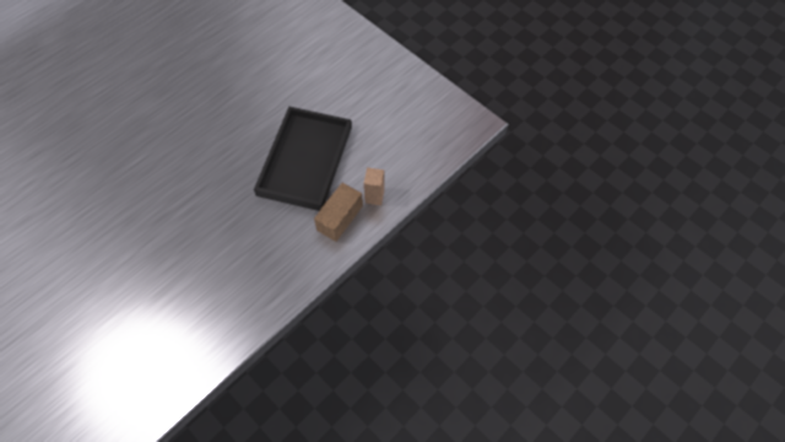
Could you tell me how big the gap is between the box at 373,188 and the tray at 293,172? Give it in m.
0.053

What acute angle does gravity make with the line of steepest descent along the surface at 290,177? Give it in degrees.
90

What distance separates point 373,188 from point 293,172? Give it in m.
0.137

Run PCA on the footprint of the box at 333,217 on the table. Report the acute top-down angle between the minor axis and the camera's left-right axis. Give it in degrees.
31

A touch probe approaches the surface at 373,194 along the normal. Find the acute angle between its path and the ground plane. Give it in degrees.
0

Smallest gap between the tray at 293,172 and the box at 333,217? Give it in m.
0.011

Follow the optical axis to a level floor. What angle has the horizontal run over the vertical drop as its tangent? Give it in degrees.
28

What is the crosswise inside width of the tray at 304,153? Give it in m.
0.090

